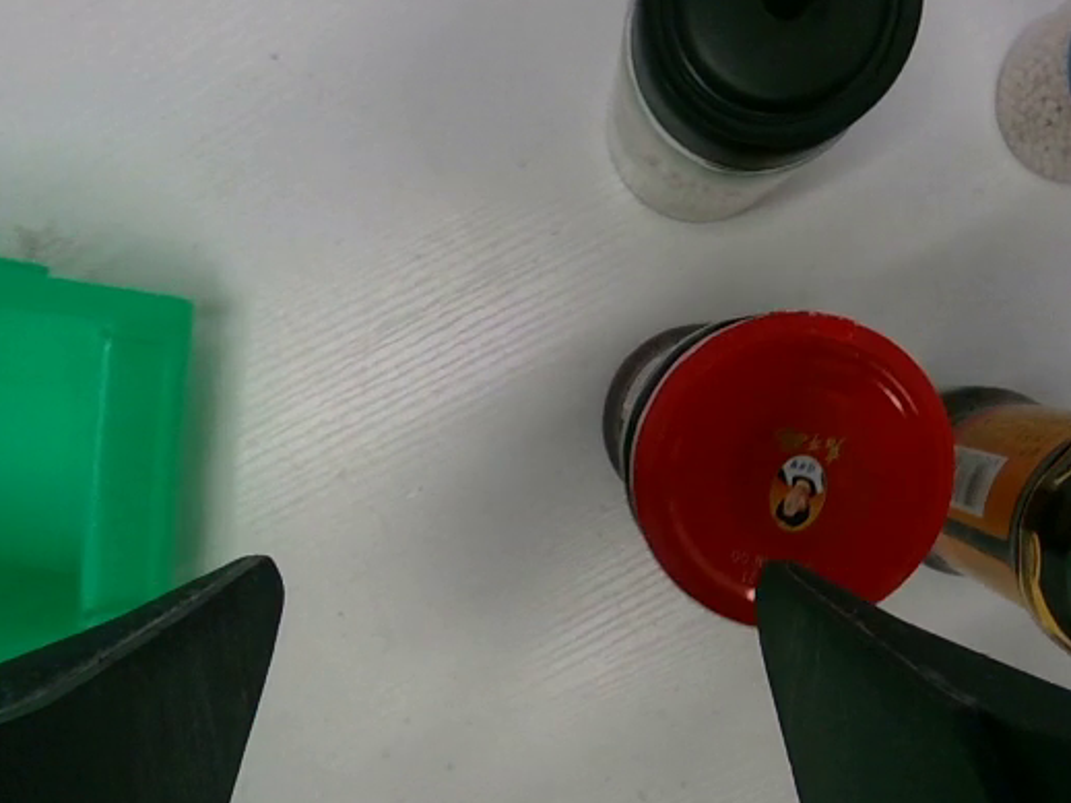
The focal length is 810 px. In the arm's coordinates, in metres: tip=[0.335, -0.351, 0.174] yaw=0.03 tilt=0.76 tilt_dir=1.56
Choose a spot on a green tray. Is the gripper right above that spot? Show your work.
Green tray: pixel (40, 384)
Going straight down, the gripper lands at: (518, 478)
Error right in the picture ≈ -0.174 m
Error up in the picture ≈ 0.033 m
Picture right, in the arm's axes = (cos(yaw), sin(yaw)) = (cos(0.03), sin(0.03)) = (1.000, 0.030)
Picture up, in the arm's axes = (-sin(yaw), cos(yaw)) = (-0.030, 1.000)
Move = error right × picture right + error up × picture up = -0.174 × (1.000, 0.030) + 0.033 × (-0.030, 1.000) = (-0.175, 0.028) m
Target = tip + move = (0.335, -0.351) + (-0.175, 0.028) = (0.160, -0.323) m
Length of the move = √((-0.175)² + 0.028²) = 0.177 m
Lined up (within 0.02 m)? 0.177 ≥ 0.02, so no
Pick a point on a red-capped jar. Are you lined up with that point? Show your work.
Red-capped jar: pixel (776, 436)
Going straight down, the gripper lands at: (518, 478)
Error right in the picture ≈ 0.051 m
Error up in the picture ≈ 0.024 m
Picture right, in the arm's axes = (cos(yaw), sin(yaw)) = (cos(0.03), sin(0.03)) = (1.000, 0.030)
Picture up, in the arm's axes = (-sin(yaw), cos(yaw)) = (-0.030, 1.000)
Move = error right × picture right + error up × picture up = 0.051 × (1.000, 0.030) + 0.024 × (-0.030, 1.000) = (0.050, 0.026) m
Target = tip + move = (0.335, -0.351) + (0.050, 0.026) = (0.385, -0.325) m
Length of the move = √(0.050² + 0.026²) = 0.056 m
Lined up (within 0.02 m)? 0.056 ≥ 0.02, so no
